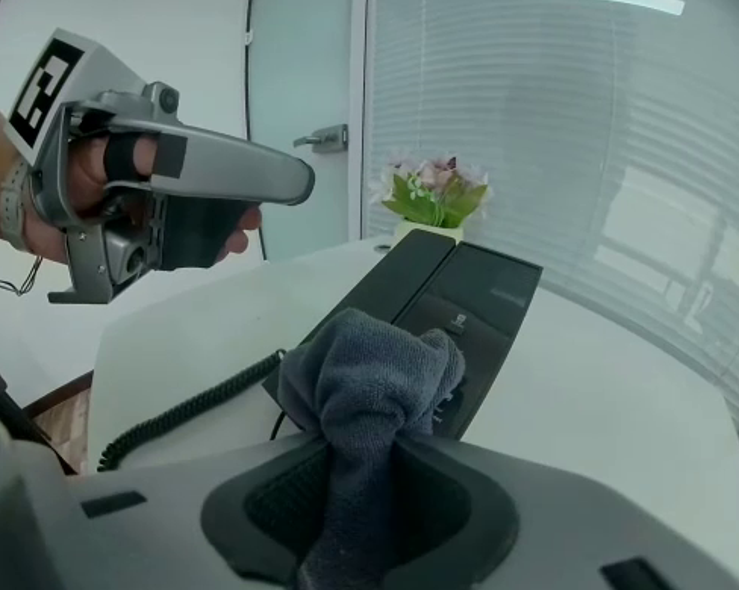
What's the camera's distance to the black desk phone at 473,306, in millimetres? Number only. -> 146
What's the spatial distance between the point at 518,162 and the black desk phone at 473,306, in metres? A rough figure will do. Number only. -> 0.38
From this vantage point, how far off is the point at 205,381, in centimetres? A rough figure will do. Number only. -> 16
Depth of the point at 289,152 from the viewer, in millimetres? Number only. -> 820
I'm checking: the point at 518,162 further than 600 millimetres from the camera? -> No.
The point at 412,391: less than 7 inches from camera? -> Yes.
